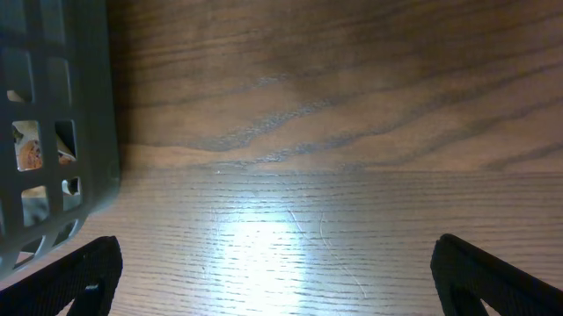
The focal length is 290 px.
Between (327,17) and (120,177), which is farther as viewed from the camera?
(120,177)

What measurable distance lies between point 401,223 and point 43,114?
216 millimetres

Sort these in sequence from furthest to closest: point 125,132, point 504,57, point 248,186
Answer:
point 125,132
point 248,186
point 504,57

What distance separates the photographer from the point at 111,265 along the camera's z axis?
3.39 inches

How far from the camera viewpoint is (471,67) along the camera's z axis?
0.508 ft

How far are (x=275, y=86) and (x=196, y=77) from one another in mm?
57

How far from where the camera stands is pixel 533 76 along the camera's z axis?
0.487 feet

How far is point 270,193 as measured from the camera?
0.196 m

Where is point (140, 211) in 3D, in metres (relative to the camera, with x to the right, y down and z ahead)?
(-0.110, 0.044, 0.226)

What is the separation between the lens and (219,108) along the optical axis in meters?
0.196

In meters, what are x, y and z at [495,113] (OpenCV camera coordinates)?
(0.119, -0.024, 0.155)

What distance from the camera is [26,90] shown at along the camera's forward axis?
0.152 meters

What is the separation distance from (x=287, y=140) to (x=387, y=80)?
7.0cm

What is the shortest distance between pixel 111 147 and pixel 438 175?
22.4 centimetres

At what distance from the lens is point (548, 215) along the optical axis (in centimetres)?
15.6

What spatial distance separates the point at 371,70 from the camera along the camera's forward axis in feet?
0.551

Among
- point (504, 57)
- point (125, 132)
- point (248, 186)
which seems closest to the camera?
point (504, 57)

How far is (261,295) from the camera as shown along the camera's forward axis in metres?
0.209

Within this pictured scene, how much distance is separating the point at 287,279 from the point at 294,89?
0.430ft

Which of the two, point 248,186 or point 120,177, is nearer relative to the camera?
point 248,186

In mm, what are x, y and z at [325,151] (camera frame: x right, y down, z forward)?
(29, -3, 182)

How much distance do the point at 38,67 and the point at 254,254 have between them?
17.1cm

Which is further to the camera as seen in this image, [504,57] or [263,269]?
[263,269]
